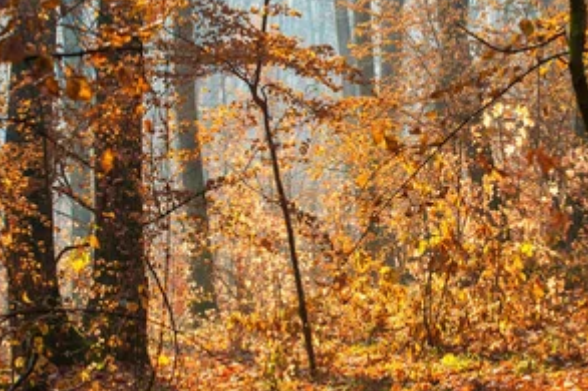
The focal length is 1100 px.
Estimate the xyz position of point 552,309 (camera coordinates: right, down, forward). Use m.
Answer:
(2.51, 1.11, 10.57)

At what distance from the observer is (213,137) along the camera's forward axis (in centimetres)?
1116

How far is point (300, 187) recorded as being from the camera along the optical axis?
2805cm

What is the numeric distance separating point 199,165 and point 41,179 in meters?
7.89

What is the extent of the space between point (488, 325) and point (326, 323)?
2.01 m

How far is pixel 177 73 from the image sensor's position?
373 inches

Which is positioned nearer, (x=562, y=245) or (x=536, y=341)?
(x=536, y=341)

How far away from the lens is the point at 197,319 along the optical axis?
16.5 meters

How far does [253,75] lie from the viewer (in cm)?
1040

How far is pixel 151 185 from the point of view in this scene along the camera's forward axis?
9.88 m

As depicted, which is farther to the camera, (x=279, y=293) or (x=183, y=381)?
(x=279, y=293)

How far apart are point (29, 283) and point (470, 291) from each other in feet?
13.9

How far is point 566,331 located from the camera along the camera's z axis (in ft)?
31.5

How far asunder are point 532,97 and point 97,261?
24.9 ft

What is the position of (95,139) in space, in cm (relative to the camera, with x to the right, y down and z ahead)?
(-172, -49, 967)

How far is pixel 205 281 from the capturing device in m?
17.6

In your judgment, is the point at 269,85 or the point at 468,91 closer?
the point at 269,85

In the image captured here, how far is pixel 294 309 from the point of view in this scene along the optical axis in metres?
10.4

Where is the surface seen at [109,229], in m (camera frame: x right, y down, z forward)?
(-1.73, 0.32, 10.48)

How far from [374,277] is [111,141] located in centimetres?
406

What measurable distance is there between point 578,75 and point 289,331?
5826 mm
